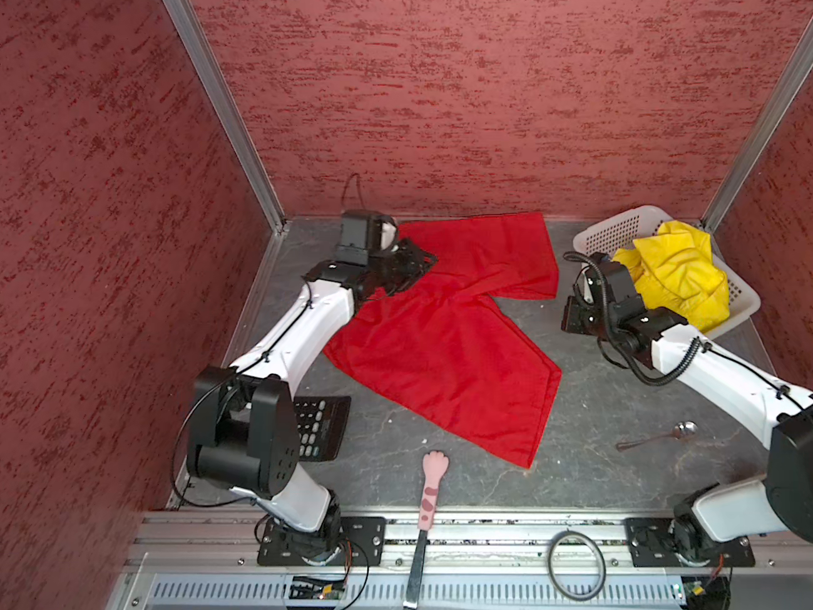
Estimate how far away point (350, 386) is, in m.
0.928
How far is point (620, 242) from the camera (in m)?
1.149
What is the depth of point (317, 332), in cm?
55.0
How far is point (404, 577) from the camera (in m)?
0.711
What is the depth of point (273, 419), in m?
0.445
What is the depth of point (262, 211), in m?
1.214
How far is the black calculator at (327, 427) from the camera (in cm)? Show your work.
Edge pixels: (327, 394), (327, 460)
Actual size ≈ 12.1 cm
Apparent size = 460 - 394 = 66 px
Focal length ≈ 450 px
Distance = focal length × actual size / apparent size = 450 × 12.1 / 66 = 82.5 cm
